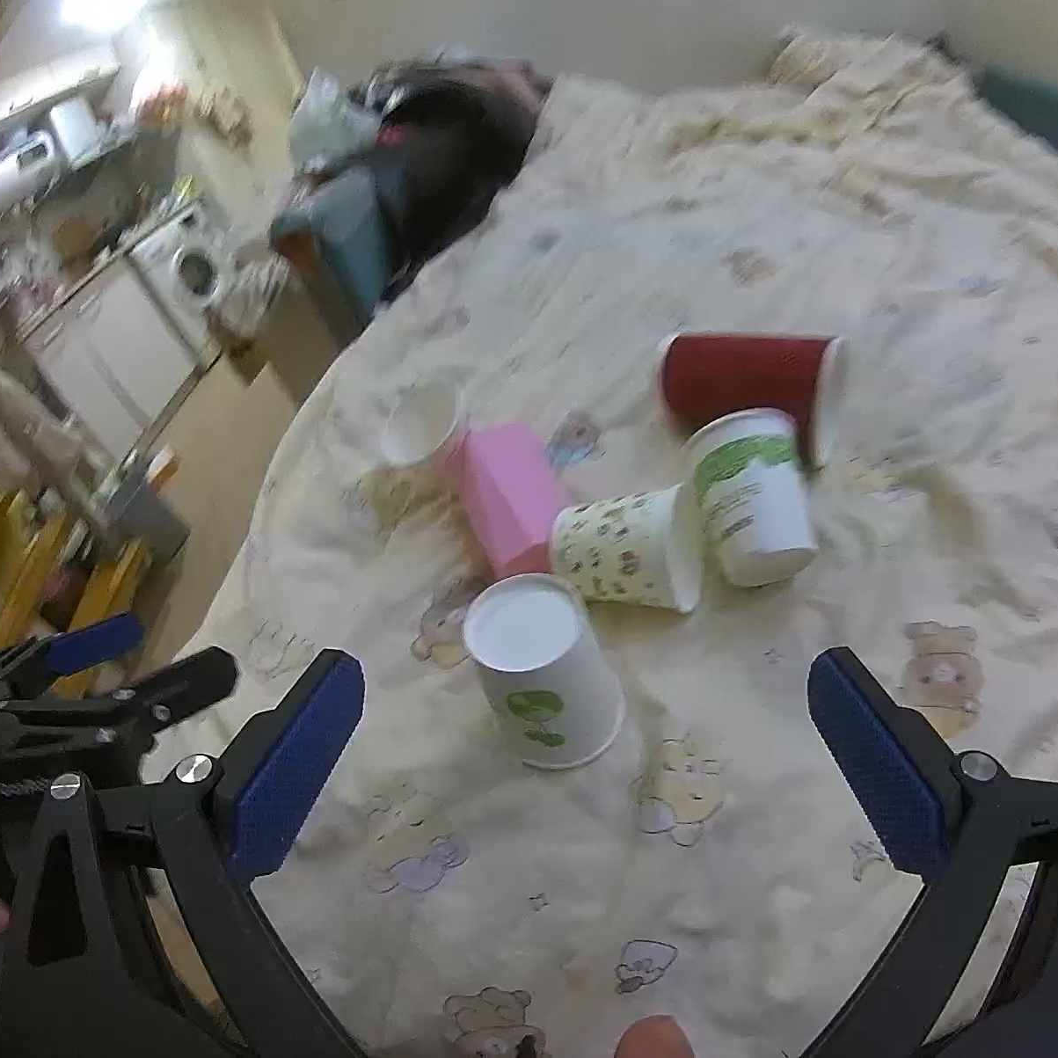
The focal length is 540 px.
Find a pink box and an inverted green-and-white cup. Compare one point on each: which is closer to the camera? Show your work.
Pink box: at (510, 501), depth ≈ 31.8 cm
Inverted green-and-white cup: at (753, 493), depth ≈ 27.6 cm
Depths: 27.6 < 31.8
Answer: inverted green-and-white cup
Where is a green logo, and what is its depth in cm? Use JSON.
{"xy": [536, 706], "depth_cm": 21.6}
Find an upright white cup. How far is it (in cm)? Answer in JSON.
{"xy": [421, 424], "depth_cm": 37.0}
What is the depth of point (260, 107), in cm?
217.7
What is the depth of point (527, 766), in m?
0.25
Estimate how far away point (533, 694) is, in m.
0.21
